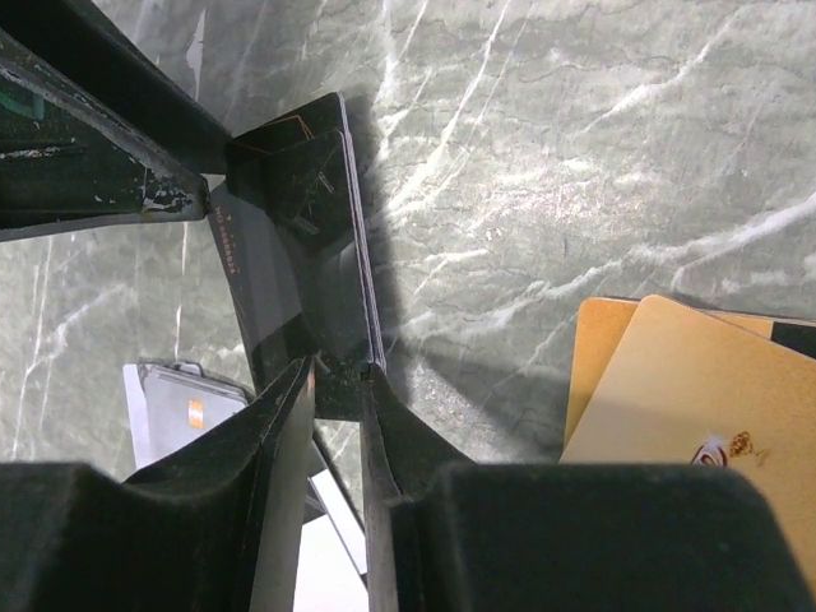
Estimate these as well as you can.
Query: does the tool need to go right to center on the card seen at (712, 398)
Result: Yep.
